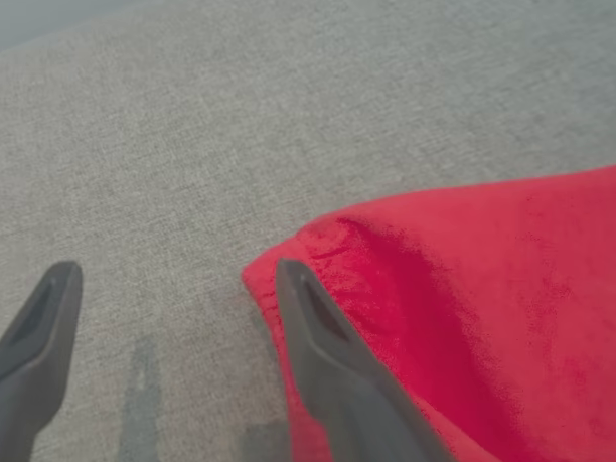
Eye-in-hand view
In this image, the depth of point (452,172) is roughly 7.3 inches.
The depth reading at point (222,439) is 5.5 inches.
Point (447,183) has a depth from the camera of 7.2 inches.
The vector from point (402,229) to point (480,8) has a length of 6.1 inches.
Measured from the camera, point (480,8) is 9.1 inches away.
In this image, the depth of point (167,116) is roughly 7.8 inches.
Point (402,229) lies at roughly 4.8 inches from the camera.
